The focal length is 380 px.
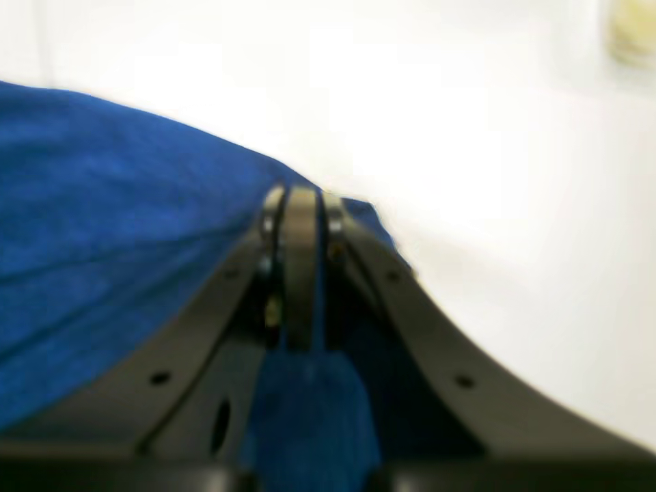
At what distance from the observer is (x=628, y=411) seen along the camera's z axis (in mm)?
220

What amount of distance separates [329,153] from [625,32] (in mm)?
174

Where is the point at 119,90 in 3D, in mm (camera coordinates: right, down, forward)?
(-92, -69, 160)

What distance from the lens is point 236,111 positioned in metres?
0.171

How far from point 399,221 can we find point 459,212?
3.3cm

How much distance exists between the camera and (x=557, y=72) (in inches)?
7.88

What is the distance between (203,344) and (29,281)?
150 mm

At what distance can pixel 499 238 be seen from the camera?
0.201 m

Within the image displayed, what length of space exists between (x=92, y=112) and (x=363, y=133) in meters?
0.123

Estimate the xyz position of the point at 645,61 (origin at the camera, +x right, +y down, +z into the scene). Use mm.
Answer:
(171, -100, 209)

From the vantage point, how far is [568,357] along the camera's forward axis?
21.2cm

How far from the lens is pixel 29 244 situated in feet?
0.527

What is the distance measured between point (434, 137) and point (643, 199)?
12.6cm

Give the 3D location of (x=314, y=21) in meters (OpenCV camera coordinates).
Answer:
(-0.007, -0.105, 0.175)

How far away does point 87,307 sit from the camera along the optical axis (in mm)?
166

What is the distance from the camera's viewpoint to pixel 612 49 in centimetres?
20.5

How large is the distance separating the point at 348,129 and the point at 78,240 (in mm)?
135

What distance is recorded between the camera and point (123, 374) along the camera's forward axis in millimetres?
56
